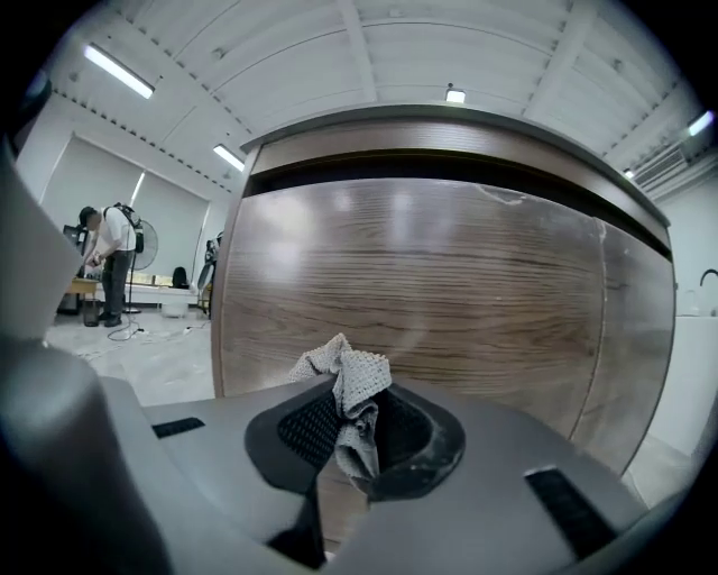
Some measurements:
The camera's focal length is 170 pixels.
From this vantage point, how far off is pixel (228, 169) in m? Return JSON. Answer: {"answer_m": 2.45}
